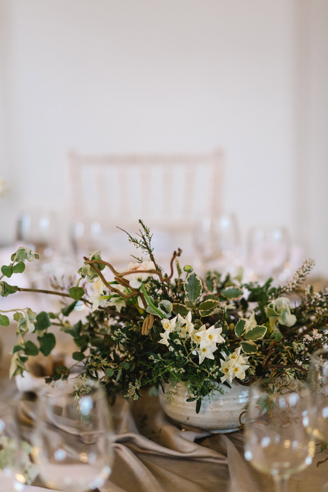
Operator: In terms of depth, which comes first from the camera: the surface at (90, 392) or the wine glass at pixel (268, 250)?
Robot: The surface at (90, 392), it seems.
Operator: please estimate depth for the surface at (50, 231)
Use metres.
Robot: Depth: 1.544 metres.
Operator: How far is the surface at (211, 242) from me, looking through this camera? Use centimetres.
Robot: 158.9 centimetres or so.
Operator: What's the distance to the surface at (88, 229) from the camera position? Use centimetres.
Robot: 166.6 centimetres, roughly.
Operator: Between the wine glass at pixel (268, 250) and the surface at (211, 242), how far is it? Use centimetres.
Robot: Close to 17.8 centimetres.
